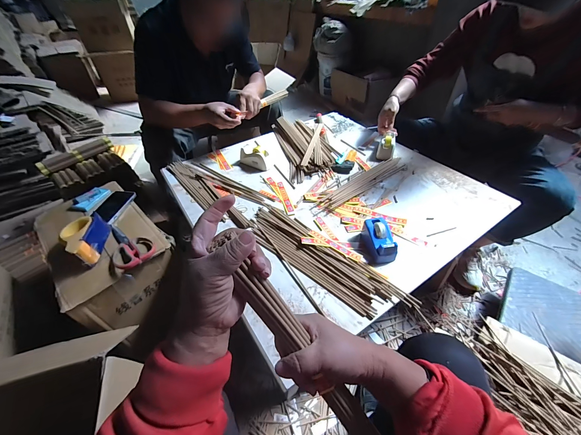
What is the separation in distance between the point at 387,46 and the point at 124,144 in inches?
81.90

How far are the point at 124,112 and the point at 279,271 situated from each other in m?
2.53

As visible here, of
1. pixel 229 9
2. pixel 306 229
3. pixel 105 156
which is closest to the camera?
pixel 306 229

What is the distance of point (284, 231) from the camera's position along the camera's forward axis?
65.7cm

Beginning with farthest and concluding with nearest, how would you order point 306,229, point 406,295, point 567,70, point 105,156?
point 105,156 → point 567,70 → point 306,229 → point 406,295

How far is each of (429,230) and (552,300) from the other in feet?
1.90

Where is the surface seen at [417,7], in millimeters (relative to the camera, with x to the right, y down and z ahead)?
(881, -1453, 1779)

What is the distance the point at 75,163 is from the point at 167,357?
1369 millimetres

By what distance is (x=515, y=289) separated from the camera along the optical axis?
0.86 m

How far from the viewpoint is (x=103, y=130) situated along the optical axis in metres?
2.02

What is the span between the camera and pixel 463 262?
0.98 m

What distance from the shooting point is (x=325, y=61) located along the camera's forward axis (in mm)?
2189

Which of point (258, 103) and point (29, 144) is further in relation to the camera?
point (29, 144)

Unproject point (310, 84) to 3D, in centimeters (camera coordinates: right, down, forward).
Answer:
(18.8, -126.0, 242.9)

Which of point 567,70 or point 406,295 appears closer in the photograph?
point 406,295

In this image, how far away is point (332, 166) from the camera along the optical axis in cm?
84.9

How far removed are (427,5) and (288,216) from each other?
6.541ft

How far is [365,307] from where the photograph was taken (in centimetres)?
50.7

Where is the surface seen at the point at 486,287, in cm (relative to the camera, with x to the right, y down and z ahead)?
(75.5, 27.2, 99.1)

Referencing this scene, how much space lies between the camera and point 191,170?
86.1 centimetres

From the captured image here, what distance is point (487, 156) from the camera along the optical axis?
879 mm

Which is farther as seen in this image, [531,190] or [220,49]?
[220,49]

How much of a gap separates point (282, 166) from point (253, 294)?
0.67 meters
